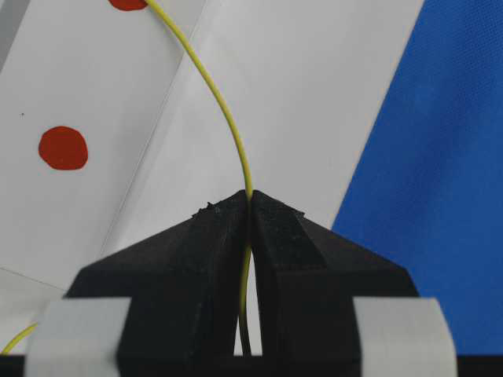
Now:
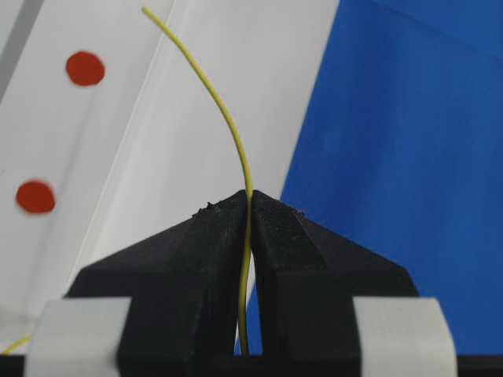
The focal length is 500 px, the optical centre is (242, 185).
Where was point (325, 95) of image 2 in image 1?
[425, 32]
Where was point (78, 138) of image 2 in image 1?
[118, 76]
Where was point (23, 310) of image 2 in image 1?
[48, 284]
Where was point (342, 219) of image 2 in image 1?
[428, 188]
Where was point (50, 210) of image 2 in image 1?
[82, 165]
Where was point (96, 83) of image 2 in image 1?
[142, 4]
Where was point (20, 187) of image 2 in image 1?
[44, 136]
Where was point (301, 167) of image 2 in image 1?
[386, 123]
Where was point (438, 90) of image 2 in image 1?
out of view
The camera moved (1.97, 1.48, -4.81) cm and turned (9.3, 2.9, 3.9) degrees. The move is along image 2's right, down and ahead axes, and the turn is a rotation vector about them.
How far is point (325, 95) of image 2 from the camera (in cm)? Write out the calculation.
In image 1: (425, 32)
Lens distortion: small
Without the rotation = (425, 32) rotated by (-9.3, -2.9, -3.9) degrees = (383, 108)
Shift in x = 383 − 325 = 58 px
Pixels from centre = 383 − 242 = 141 px
Depth = (focal length × move right − pixels from centre × move ahead) ÷ shift = (500 × 1.97 − 141 × (-4.81)) ÷ 58 = (985 − (-678.21)) ÷ 58 = 1663.21 ÷ 58 = 28.7 cm
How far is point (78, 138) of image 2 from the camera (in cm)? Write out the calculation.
In image 1: (118, 76)
Lens distortion: small
Without the rotation = (118, 76) rotated by (-9.3, -2.9, -3.9) degrees = (89, 167)
Shift in y = 167 − 138 = 29 px
Pixels from centre = 167 − 185 = -18 px
Depth = (focal length × move down − pixels from centre × move ahead) ÷ shift = (500 × 1.48 − (-18) × (-4.81)) ÷ 29 = (740 − 86.58) ÷ 29 = 653.42 ÷ 29 = 22.5 cm
